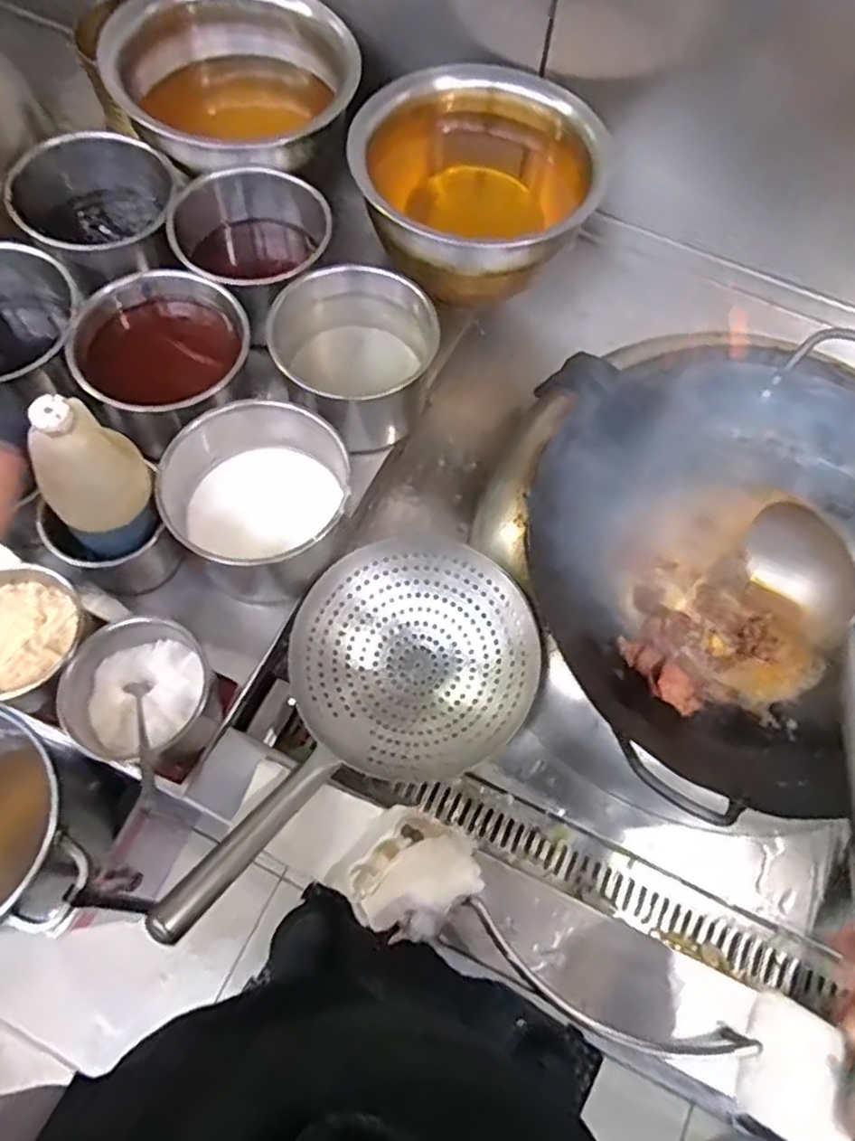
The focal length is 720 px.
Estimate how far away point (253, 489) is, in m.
0.66
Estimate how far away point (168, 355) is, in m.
0.70
